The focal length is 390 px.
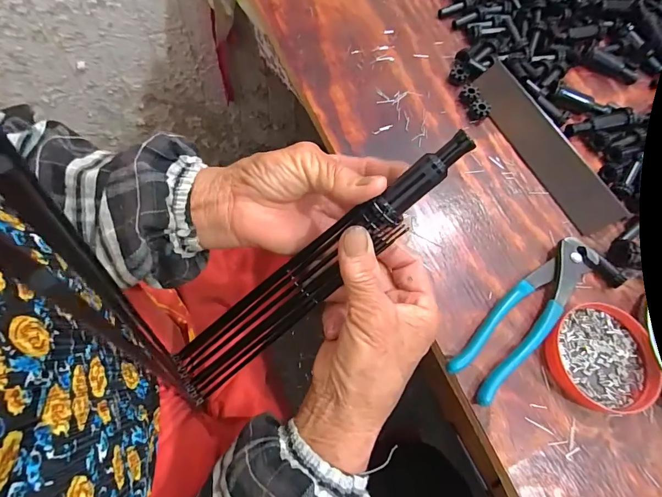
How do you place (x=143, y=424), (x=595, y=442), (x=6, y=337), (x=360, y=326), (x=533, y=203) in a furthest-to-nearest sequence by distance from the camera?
(x=533, y=203) > (x=595, y=442) > (x=143, y=424) > (x=360, y=326) > (x=6, y=337)

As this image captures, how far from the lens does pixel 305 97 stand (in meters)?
0.386

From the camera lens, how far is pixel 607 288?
330mm

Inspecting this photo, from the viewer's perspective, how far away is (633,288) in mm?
333

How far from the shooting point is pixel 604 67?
0.434m

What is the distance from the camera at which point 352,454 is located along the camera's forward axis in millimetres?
221

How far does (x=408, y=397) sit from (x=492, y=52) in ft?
2.879

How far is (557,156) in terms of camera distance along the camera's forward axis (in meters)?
0.367

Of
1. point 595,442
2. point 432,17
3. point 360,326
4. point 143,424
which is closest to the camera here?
point 360,326

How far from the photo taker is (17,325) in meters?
0.170

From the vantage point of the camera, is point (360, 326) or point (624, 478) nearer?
point (360, 326)

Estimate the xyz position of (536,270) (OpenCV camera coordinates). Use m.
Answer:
(0.173, 0.018, 0.323)

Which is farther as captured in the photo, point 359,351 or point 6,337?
point 359,351

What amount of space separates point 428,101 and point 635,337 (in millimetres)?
279

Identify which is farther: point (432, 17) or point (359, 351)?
point (432, 17)

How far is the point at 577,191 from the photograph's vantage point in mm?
358

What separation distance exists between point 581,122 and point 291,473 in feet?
1.357

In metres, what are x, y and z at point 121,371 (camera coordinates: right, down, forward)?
(-0.140, 0.082, 0.258)

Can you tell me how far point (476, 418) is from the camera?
0.918 feet

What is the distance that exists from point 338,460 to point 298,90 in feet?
1.084

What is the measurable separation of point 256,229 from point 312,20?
0.979ft

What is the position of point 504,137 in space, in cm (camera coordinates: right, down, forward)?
(17.6, -11.2, 39.0)

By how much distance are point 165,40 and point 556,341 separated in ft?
2.813
